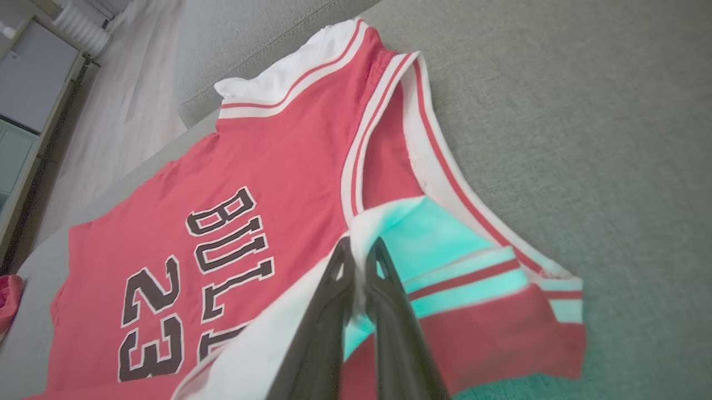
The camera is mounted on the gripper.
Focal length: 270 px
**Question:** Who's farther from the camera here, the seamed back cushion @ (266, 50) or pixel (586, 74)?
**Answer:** the seamed back cushion @ (266, 50)

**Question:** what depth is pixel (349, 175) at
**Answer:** 16.5 cm

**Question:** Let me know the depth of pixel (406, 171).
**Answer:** 15.7 cm

